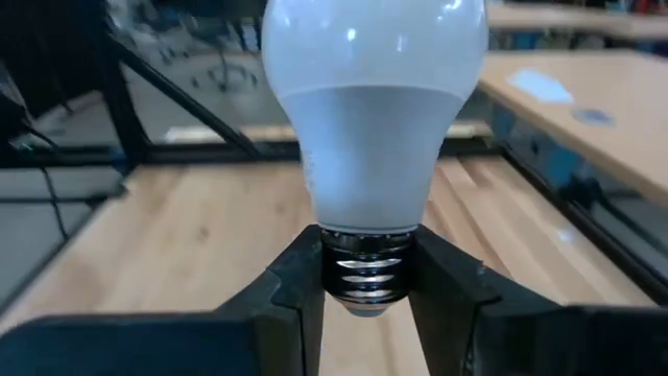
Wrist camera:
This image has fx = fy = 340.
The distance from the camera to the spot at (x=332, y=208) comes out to 10 cm.
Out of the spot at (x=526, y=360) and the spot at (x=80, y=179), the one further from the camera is the spot at (x=80, y=179).
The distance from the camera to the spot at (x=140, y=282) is 41 cm.
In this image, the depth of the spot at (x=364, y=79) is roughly 8 cm.
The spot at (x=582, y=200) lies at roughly 51 cm from the camera.
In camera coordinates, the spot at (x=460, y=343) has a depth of 7 cm.
